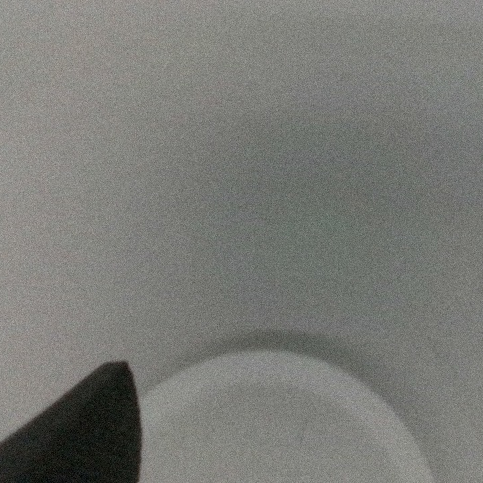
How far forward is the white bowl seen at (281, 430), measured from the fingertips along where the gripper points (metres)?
0.187 m
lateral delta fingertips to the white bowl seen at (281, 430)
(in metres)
0.019 m to the left
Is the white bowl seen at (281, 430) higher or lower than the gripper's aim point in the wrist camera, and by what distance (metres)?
0.154 m down
